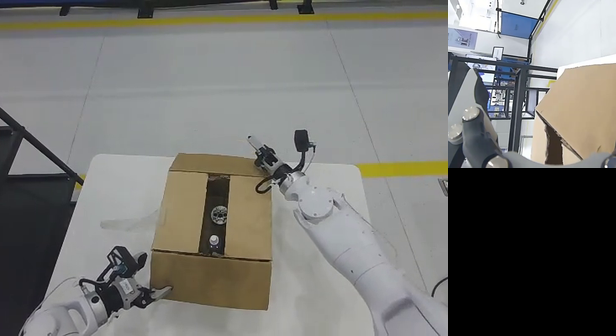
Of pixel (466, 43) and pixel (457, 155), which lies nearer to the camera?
pixel (457, 155)
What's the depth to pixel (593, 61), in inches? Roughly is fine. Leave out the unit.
17
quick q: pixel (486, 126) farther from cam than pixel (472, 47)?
nope
